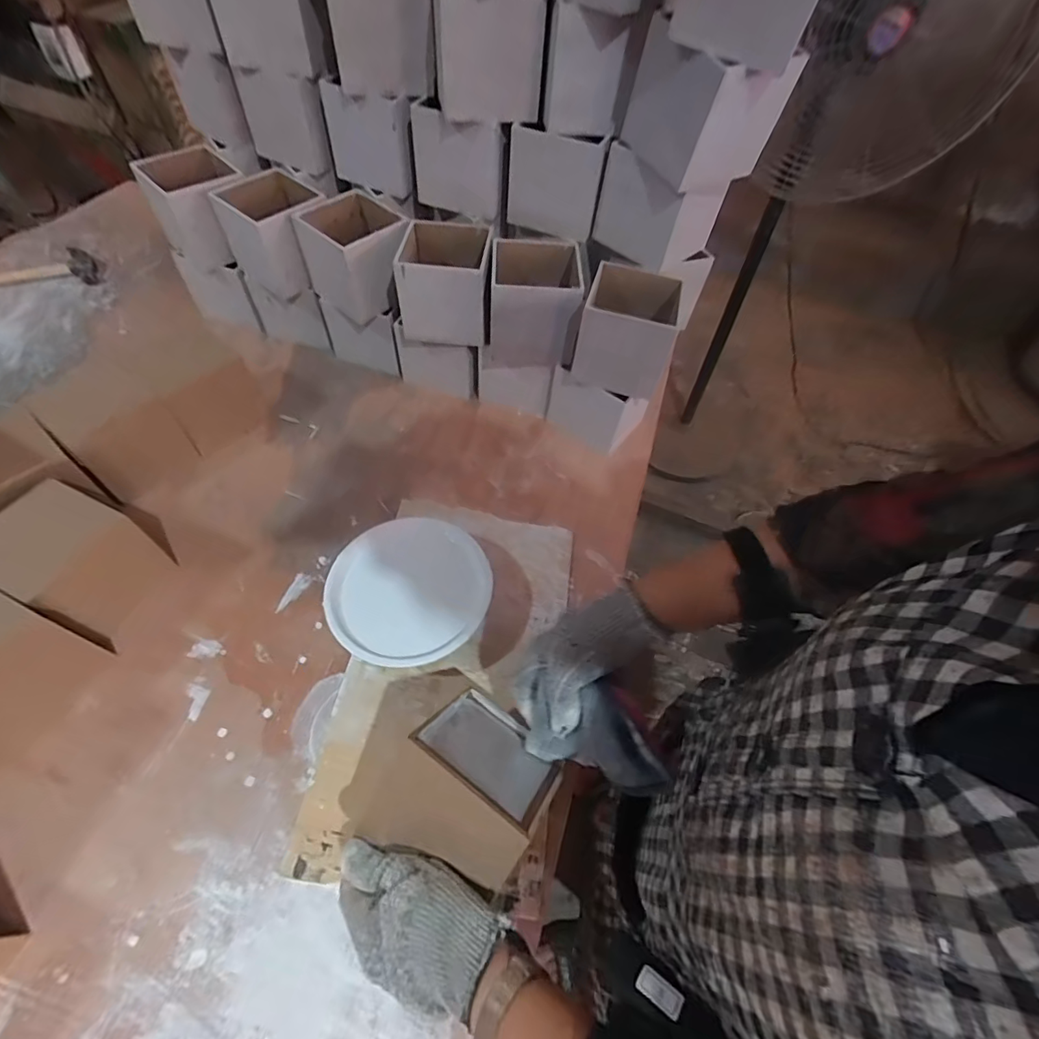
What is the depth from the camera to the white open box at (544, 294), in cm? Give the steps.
Edges: (537, 238), (537, 365)
True size across the line of sight ≈ 16.9 cm
Size in pixels = 365 − 238 = 127 px
Focal length ≈ 500 px
Distance from the camera = focal length × true size / size in pixels = 500 × 16.9 / 127 = 66.5 cm
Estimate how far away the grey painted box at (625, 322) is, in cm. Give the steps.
Edges: (645, 270), (611, 392)
True size across the line of sight ≈ 16.2 cm
Size in pixels = √((645 − 611)² + (392 − 270)²) = 127 px
Distance from the camera = focal length × true size / size in pixels = 500 × 16.2 / 127 = 63.8 cm
